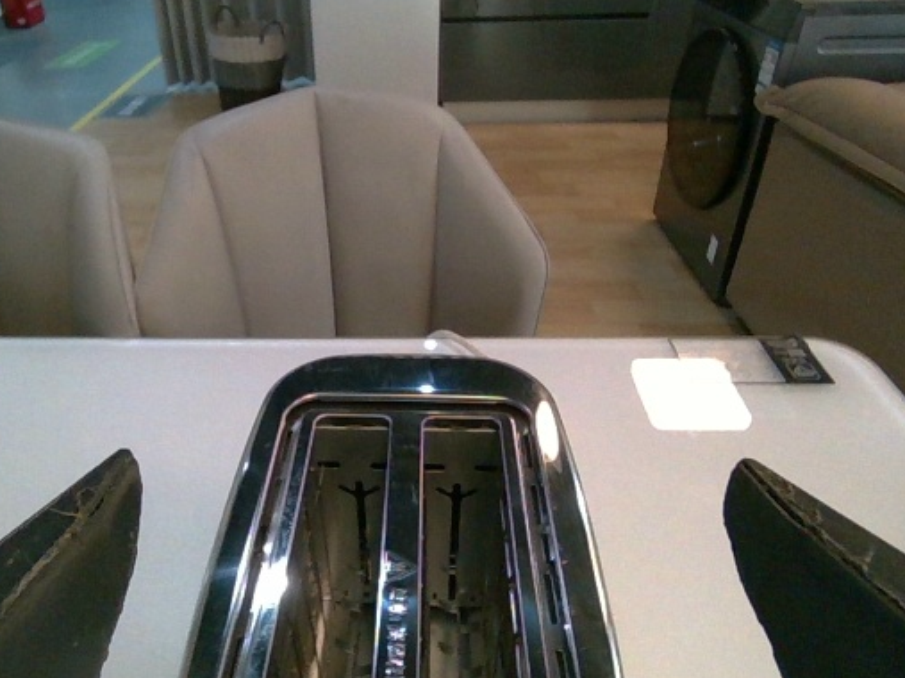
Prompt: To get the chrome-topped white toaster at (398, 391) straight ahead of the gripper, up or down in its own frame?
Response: Down

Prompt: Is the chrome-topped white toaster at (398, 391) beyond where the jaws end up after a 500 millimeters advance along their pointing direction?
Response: Nope

